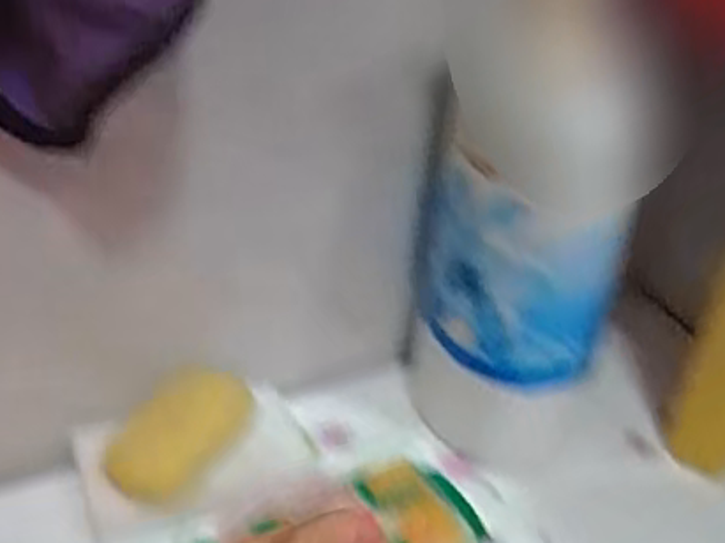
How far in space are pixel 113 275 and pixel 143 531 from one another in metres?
0.12

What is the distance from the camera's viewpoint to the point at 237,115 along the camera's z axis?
0.43 m

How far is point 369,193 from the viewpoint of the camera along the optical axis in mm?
517

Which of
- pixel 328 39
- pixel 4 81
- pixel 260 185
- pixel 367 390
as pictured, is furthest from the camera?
pixel 367 390

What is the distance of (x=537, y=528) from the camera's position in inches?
19.30

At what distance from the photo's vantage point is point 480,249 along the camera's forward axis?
1.519ft

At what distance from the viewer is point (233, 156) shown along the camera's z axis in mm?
457

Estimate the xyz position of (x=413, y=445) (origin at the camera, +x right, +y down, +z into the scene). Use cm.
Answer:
(2.7, 9.1, 53.5)

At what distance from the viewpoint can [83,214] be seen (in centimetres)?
45.5

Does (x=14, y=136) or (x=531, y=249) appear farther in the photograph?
(x=531, y=249)

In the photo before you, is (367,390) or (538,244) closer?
(538,244)

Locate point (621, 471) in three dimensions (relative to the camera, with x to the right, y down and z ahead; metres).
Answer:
(0.129, 0.099, 0.506)

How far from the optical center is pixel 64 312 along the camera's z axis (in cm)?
50.5

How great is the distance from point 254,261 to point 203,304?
1.37 inches

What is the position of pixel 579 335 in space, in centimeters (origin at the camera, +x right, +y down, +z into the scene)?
(10.1, 3.0, 47.3)

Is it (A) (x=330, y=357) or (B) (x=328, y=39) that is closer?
(B) (x=328, y=39)

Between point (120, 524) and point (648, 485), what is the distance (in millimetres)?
255

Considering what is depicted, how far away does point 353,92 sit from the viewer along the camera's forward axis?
46.9 cm

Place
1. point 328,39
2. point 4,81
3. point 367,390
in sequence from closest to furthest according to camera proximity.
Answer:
point 4,81 < point 328,39 < point 367,390

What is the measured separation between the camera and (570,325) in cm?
47.0

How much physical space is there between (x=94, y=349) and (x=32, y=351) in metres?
0.03

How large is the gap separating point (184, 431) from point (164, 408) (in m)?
0.01

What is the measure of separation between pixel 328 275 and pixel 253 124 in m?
0.12
